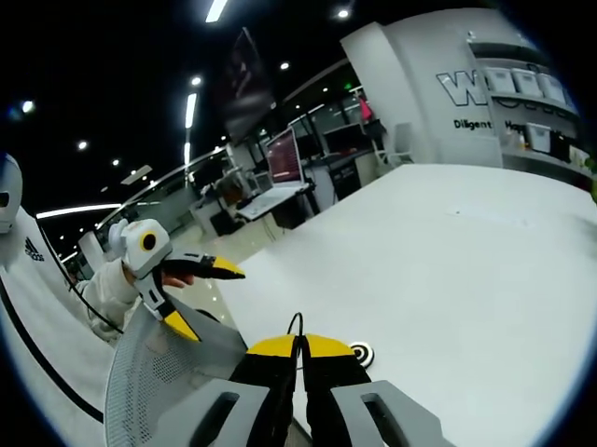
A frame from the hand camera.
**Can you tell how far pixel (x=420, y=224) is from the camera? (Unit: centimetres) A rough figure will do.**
45 centimetres

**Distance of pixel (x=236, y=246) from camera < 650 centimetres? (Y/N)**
Y

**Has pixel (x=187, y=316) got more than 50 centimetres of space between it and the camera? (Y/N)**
N

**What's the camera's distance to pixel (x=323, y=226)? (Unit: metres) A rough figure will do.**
0.64 metres

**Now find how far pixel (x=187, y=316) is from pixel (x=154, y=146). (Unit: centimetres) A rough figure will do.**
433 centimetres

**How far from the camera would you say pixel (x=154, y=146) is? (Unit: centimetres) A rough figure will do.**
289 centimetres

